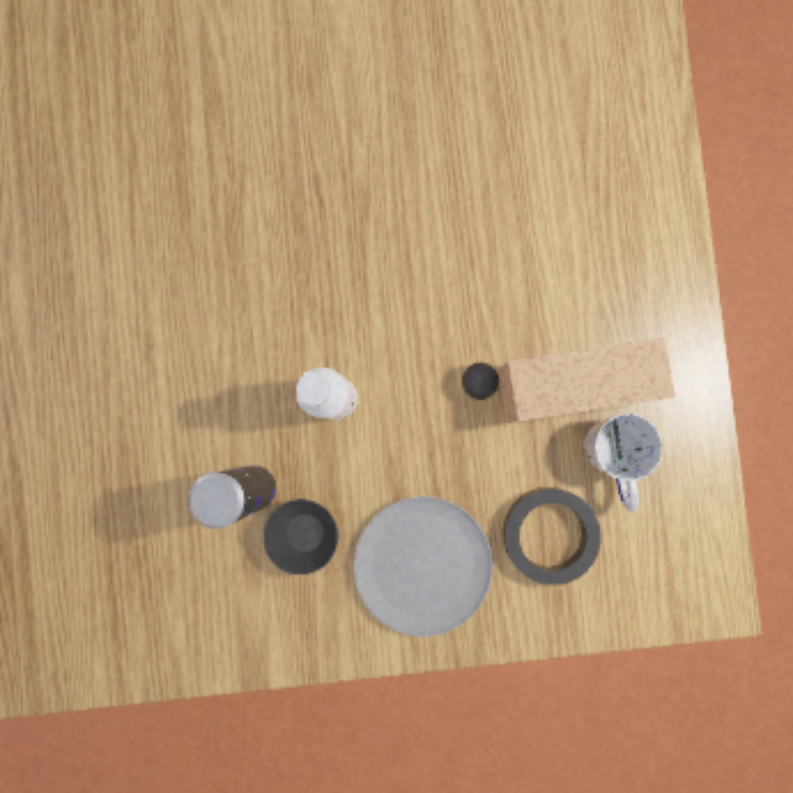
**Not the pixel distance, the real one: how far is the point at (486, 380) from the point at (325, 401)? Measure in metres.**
0.194

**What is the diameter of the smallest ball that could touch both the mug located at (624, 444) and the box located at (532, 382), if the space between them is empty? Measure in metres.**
0.009

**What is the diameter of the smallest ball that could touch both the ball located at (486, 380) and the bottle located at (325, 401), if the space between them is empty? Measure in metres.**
0.122

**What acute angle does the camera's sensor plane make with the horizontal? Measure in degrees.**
4

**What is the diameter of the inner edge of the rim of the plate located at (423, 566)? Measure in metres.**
0.154

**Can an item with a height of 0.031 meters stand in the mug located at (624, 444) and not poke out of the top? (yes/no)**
Yes

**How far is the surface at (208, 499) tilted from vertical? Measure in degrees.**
90

